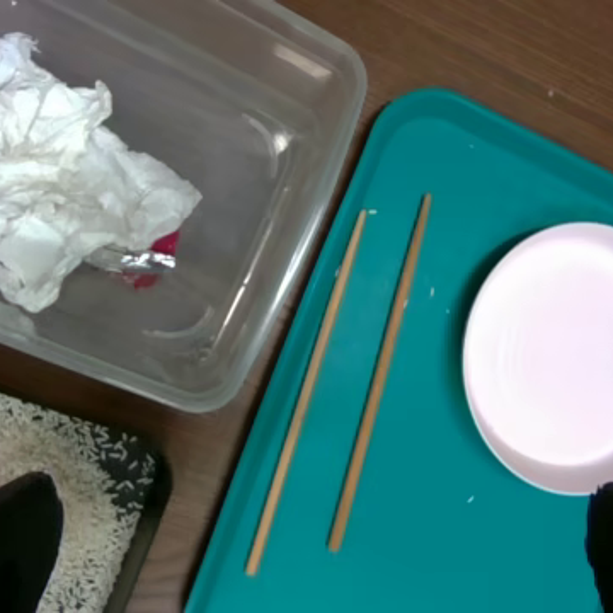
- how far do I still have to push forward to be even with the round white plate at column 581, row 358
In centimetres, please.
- 26.9 centimetres
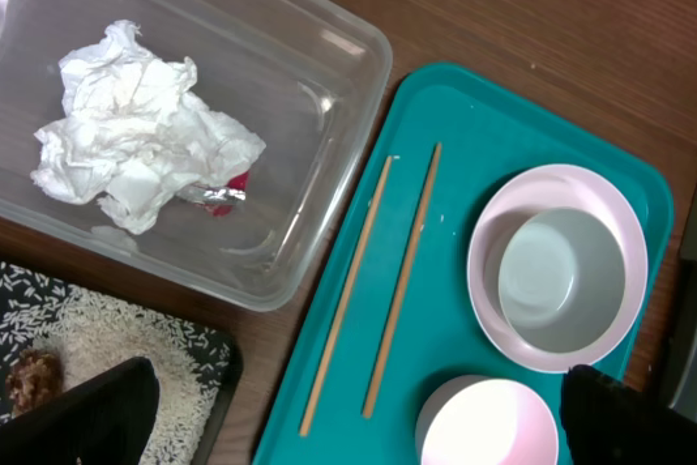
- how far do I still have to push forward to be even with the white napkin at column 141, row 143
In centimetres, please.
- 19.4 centimetres
